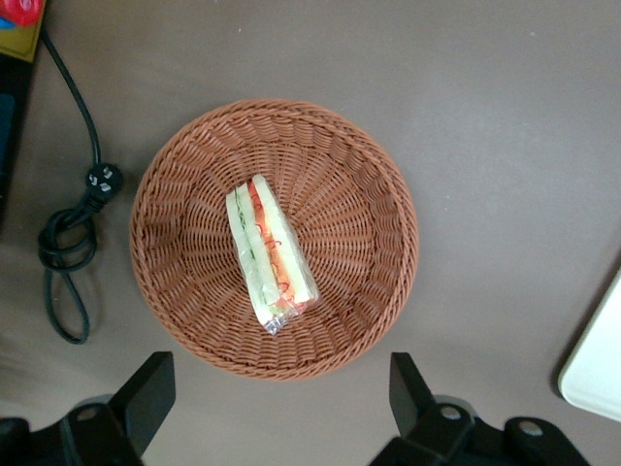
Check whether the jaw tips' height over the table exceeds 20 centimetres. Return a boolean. True.
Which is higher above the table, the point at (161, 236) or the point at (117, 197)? The point at (161, 236).
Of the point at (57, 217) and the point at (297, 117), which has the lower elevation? The point at (57, 217).
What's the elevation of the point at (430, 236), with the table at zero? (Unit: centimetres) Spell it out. Zero centimetres.
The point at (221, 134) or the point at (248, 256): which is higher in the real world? The point at (248, 256).
